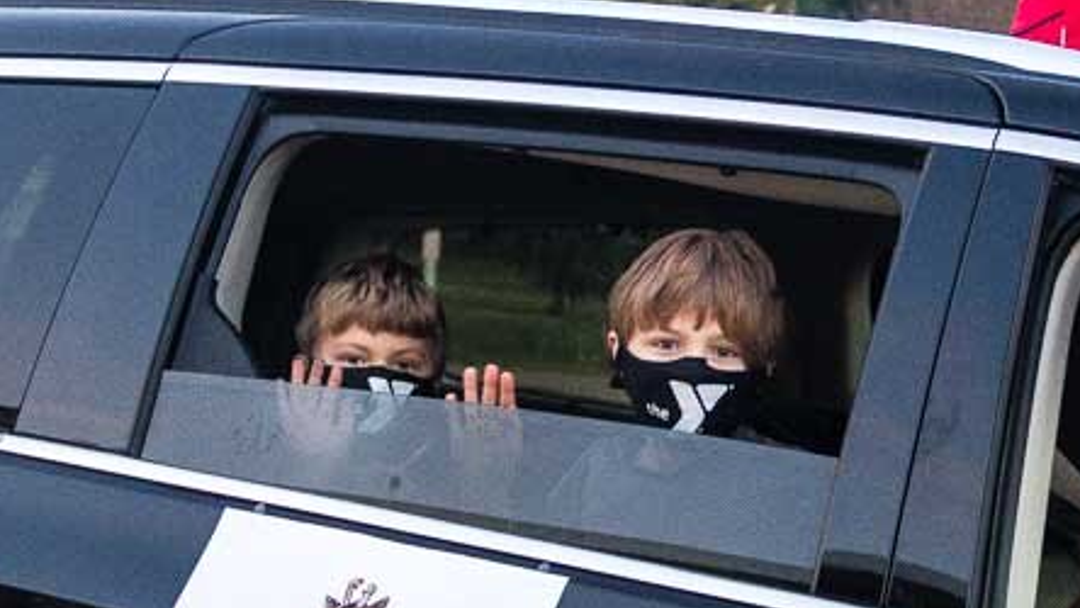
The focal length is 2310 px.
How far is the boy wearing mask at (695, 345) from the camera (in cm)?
314.5
